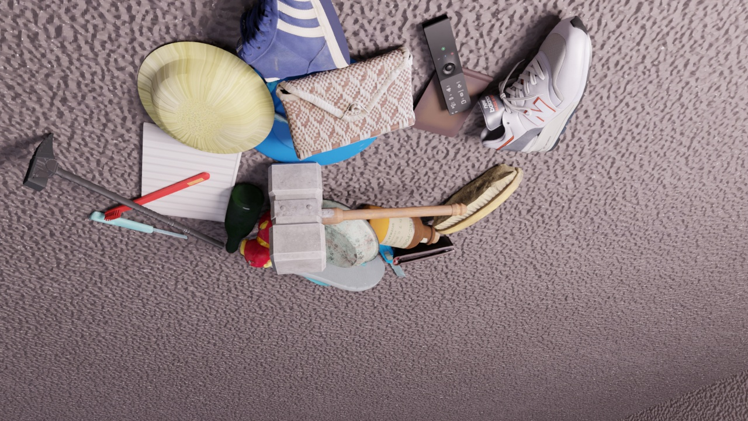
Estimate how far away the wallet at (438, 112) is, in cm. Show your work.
Edge pixels: (467, 68), (426, 131)
Physical span parallel to the image plane ≈ 11.1 cm
Span in the image = √((467 − 426)² + (131 − 68)²) = 75 px
Focal length ≈ 540 px
Depth = focal length × physical span ÷ span in the image = 540 × 11.1 ÷ 75 = 79.9 cm
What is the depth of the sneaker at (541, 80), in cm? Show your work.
Edge pixels: (580, 18), (508, 150)
Physical span parallel to the image plane ≈ 21.3 cm
Span in the image = √((580 − 508)² + (150 − 18)²) = 150 px
Depth = focal length × physical span ÷ span in the image = 540 × 21.3 ÷ 150 = 76.7 cm
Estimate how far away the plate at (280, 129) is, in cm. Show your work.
Edge pixels: (266, 83), (370, 144)
Physical span parallel to the image plane ≈ 17.7 cm
Span in the image = √((370 − 266)² + (144 − 83)²) = 121 px
Depth = focal length × physical span ÷ span in the image = 540 × 17.7 ÷ 121 = 79.0 cm
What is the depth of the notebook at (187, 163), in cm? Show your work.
Edge pixels: (141, 152), (236, 180)
Physical span parallel to the image plane ≈ 16.0 cm
Span in the image = √((236 − 141)² + (180 − 152)²) = 99 px
Depth = focal length × physical span ÷ span in the image = 540 × 16.0 ÷ 99 = 87.3 cm
